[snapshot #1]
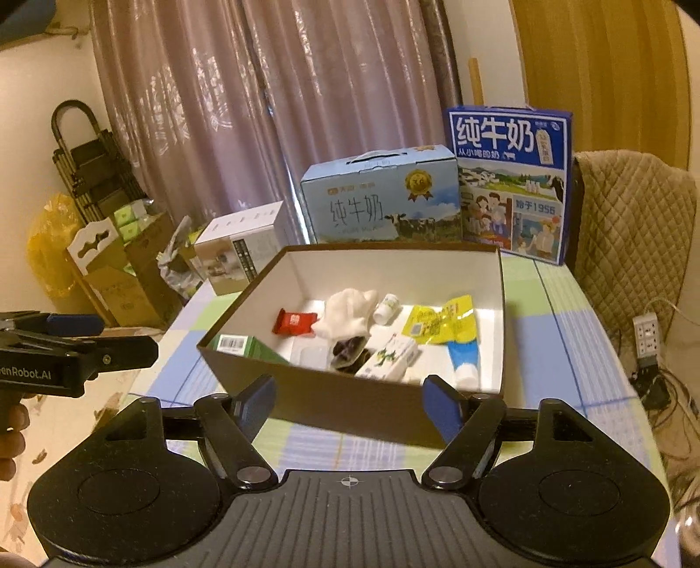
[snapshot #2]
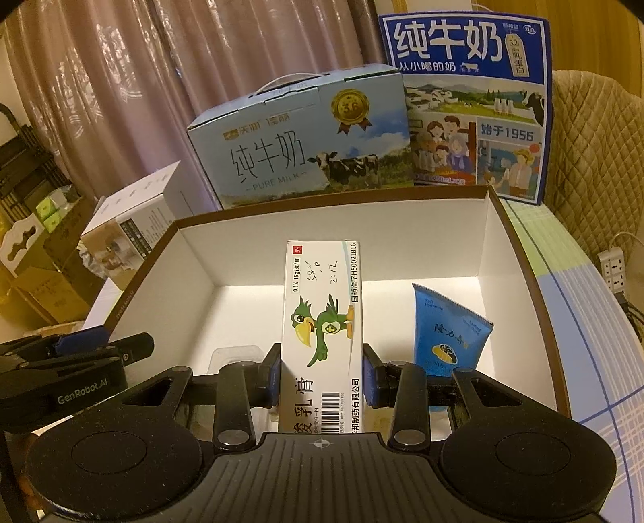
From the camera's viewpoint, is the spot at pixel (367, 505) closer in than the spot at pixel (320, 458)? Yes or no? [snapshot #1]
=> yes
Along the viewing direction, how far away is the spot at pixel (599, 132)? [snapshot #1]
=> 46.5 centimeters
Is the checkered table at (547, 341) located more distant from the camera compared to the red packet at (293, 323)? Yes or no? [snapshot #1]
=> no
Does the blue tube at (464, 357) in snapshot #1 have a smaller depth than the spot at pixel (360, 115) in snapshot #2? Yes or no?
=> no
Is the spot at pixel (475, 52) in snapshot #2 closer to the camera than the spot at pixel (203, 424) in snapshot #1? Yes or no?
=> no
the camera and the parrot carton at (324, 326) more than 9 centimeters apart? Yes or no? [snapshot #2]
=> yes
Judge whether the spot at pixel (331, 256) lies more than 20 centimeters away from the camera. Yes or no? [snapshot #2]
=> no
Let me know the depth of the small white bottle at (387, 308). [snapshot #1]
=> 49.8 centimeters
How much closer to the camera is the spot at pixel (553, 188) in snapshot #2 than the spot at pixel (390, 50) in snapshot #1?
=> 63.6 centimeters
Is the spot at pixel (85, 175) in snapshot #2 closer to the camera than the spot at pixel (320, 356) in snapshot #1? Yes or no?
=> no
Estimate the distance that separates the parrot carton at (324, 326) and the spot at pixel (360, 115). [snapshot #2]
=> 29.9 centimeters
